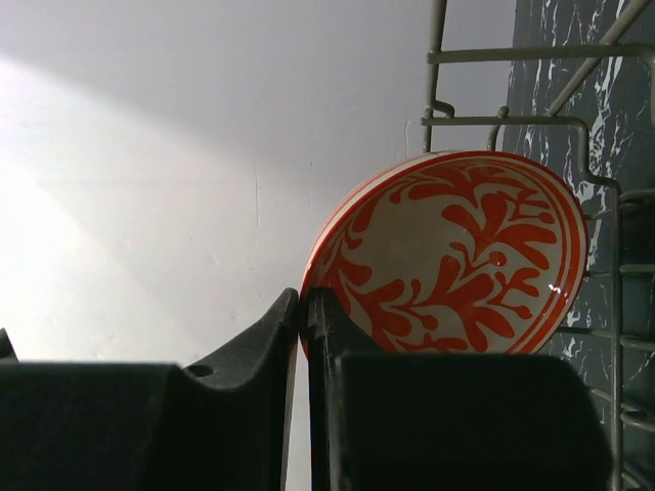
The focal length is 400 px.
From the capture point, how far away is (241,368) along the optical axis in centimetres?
7.2

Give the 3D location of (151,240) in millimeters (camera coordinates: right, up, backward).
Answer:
(-287, 14, -653)

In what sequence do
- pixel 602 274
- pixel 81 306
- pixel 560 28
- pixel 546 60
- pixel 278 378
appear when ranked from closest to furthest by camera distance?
pixel 278 378 < pixel 602 274 < pixel 560 28 < pixel 546 60 < pixel 81 306

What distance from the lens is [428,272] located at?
6.80 inches

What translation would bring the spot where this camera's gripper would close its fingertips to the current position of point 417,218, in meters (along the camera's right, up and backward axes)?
(0.044, 0.029, -0.012)

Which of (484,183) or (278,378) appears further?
(484,183)

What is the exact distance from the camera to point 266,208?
0.586 m

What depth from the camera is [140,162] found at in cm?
59.6

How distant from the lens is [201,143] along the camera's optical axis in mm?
564

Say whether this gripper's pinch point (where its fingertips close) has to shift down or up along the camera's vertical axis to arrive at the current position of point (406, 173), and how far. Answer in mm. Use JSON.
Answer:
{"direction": "up", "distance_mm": 43}

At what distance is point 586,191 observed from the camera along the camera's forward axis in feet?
0.751

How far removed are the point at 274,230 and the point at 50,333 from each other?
55.9 centimetres

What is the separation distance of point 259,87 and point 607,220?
1.422 ft

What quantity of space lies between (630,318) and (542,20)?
26.5 centimetres

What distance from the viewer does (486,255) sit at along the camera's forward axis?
6.65 inches

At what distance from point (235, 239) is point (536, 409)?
61.0 cm

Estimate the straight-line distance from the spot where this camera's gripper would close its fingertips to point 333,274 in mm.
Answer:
16

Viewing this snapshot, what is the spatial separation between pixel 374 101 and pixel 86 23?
1.286ft

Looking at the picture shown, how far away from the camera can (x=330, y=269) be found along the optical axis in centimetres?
15.8

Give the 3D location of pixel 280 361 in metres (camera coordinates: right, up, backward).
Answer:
(-0.012, -0.027, -0.098)

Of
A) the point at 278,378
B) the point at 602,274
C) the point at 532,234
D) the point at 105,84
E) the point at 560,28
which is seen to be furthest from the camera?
the point at 105,84

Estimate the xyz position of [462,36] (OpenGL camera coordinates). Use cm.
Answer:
(15.0, 23.8, -44.6)

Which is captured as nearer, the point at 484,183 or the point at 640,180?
the point at 484,183

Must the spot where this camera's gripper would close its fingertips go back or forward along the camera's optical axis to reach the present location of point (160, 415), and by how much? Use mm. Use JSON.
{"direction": "back", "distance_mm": 116}

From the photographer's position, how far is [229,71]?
51.4cm

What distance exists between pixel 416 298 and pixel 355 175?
0.383 m
